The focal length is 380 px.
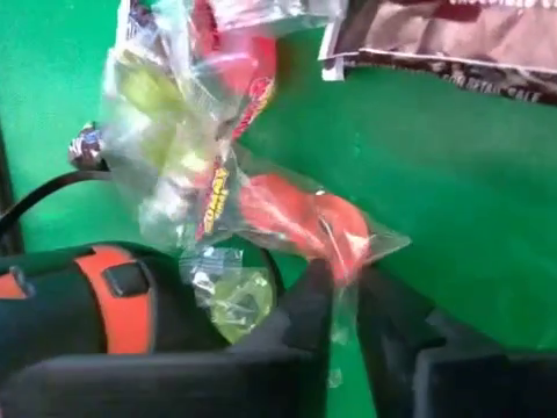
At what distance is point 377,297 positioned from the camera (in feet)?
0.259

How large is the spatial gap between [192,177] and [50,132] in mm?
233

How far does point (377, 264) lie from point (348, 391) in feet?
0.170

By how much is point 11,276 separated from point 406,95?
13.7 centimetres

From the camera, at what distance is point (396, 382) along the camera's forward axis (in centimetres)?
7.0

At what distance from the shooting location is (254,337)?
0.210 ft

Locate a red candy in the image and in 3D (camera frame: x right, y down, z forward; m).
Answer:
(306, 221), at (0.008, 0.003, 0.107)

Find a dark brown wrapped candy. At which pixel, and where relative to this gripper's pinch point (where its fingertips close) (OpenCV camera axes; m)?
(492, 36), offset (0.016, -0.048, -0.047)

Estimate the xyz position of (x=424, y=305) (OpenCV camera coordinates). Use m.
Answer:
(0.029, 0.019, 0.072)

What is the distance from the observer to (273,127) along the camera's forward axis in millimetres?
123

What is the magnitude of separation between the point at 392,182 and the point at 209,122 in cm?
6.0

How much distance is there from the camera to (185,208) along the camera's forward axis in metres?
0.138

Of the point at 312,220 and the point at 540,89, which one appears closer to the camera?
the point at 540,89

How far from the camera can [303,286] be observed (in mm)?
85

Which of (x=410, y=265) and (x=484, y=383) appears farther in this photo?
(x=410, y=265)

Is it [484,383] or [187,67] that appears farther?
[187,67]

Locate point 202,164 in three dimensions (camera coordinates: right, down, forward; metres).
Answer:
(-0.025, -0.015, 0.127)

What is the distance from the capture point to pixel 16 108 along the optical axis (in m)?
0.366

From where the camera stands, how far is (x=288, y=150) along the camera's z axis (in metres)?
0.120
